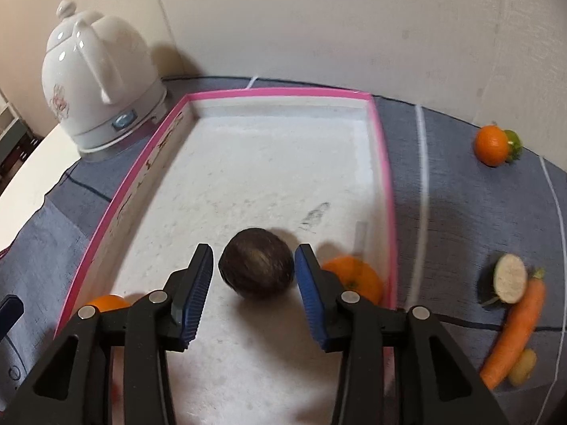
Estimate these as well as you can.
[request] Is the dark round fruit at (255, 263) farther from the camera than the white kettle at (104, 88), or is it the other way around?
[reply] The white kettle is the more distant one.
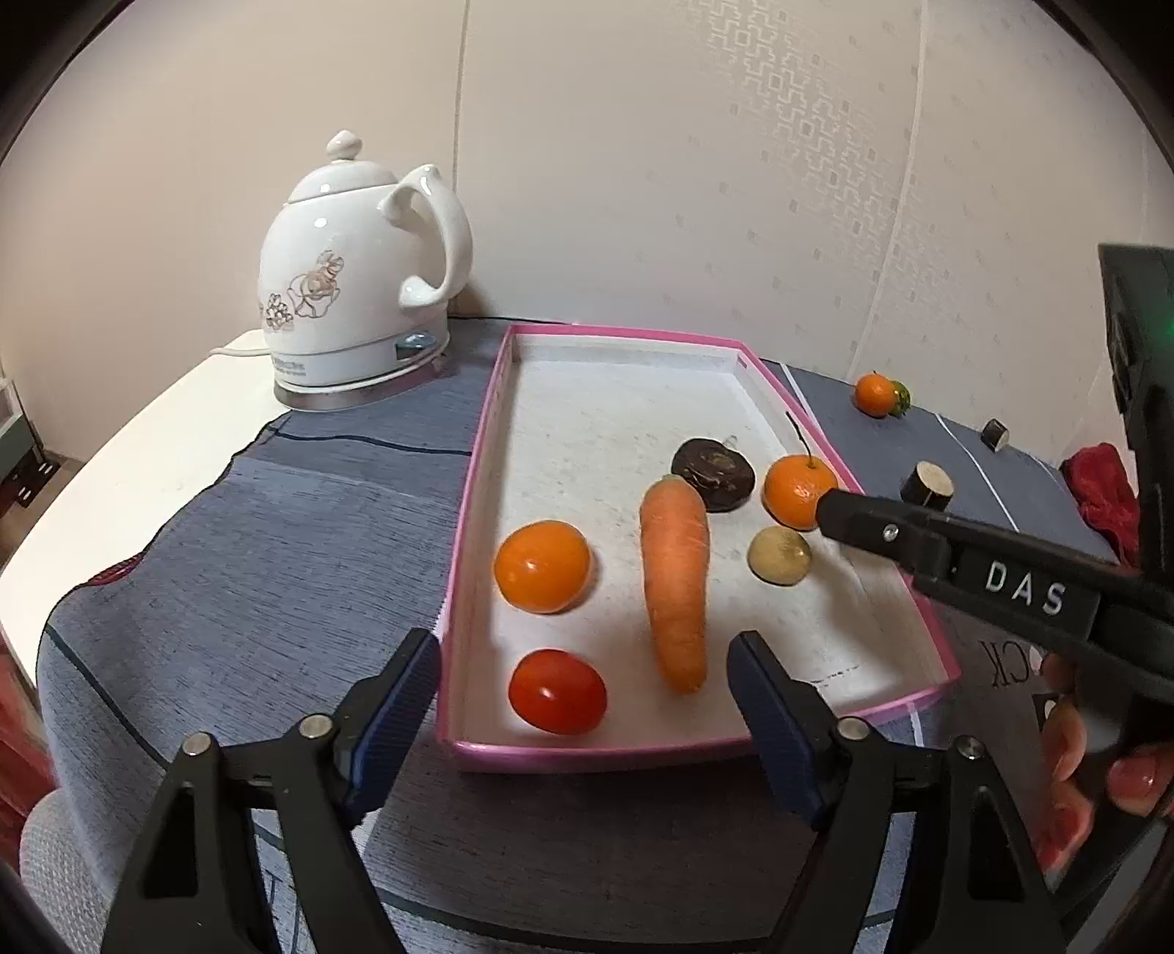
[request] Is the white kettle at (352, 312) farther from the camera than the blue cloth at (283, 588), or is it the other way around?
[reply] The white kettle is the more distant one.
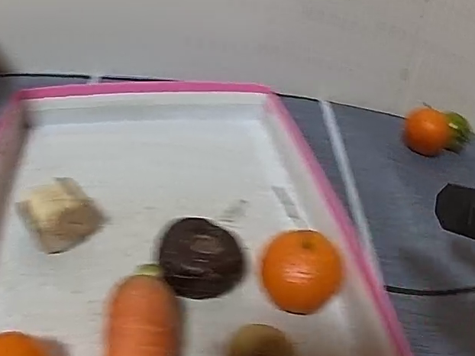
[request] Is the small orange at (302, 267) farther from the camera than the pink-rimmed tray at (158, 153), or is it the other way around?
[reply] The pink-rimmed tray is the more distant one.
